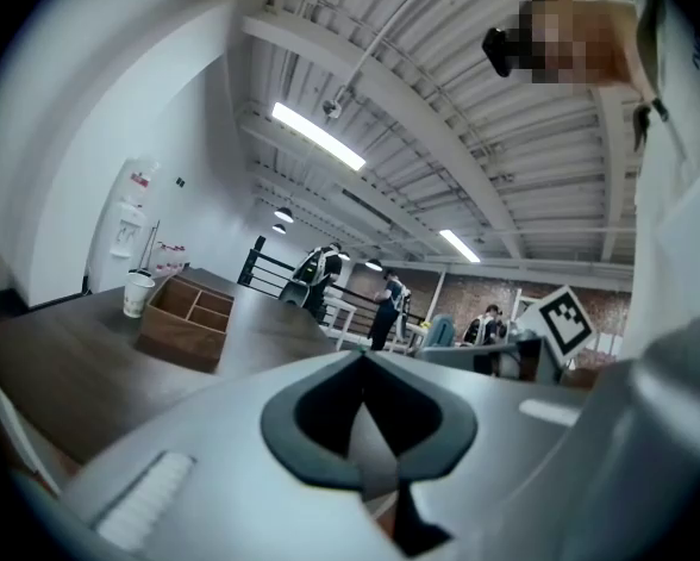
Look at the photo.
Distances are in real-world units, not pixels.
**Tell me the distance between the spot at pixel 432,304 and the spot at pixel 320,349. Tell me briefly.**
Just about 4.37 m.

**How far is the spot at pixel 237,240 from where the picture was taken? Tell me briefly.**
4.81 m or so.

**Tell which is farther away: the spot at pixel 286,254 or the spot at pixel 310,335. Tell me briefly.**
the spot at pixel 286,254

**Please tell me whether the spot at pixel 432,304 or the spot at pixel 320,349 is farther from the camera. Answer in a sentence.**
The spot at pixel 432,304 is farther.

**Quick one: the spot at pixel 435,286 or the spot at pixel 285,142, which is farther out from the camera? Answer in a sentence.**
The spot at pixel 435,286, it's more distant.

